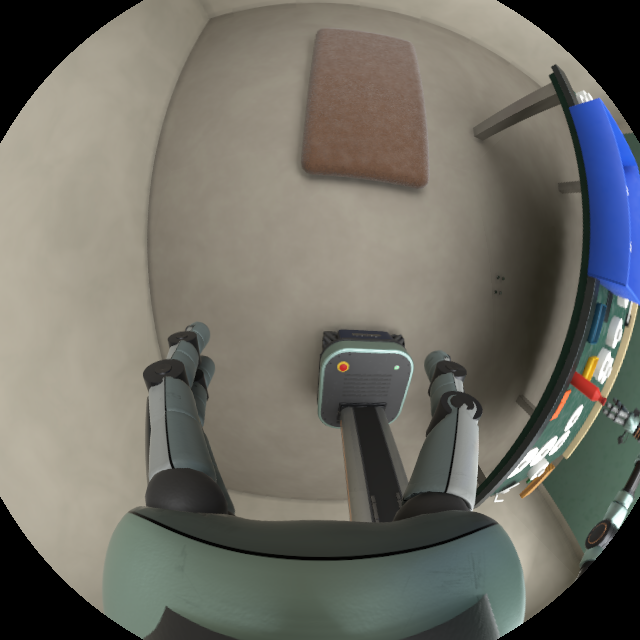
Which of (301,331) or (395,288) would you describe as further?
(301,331)

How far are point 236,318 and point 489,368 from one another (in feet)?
5.492

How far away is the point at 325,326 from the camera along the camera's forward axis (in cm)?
110.6

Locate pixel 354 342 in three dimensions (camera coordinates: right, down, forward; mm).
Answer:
(147, 96, 928)

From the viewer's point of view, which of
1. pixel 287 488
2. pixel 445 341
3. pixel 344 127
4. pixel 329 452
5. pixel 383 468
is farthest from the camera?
pixel 287 488

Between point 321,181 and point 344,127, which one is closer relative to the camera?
point 344,127

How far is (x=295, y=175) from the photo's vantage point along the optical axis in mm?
871

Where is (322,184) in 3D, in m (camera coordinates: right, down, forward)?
(0.012, -0.627, 0.887)

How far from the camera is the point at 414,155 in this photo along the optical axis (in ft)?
2.379

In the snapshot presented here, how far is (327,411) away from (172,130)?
179.3cm

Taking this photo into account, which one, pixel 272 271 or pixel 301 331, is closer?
pixel 272 271

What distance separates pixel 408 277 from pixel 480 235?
531 mm

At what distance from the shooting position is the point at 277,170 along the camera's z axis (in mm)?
861

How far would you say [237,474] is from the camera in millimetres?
1564

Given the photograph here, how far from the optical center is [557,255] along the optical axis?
3.043ft

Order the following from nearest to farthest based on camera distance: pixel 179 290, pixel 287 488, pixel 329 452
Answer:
pixel 179 290 → pixel 329 452 → pixel 287 488

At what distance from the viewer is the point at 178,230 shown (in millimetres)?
938

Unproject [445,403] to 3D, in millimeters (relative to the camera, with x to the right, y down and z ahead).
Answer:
(50, 33, 73)

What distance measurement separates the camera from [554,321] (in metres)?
1.097

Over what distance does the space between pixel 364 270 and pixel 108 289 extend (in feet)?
4.169

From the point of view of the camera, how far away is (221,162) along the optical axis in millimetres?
832

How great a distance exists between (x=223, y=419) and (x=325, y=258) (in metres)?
1.247

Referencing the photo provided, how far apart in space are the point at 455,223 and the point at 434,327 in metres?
0.582
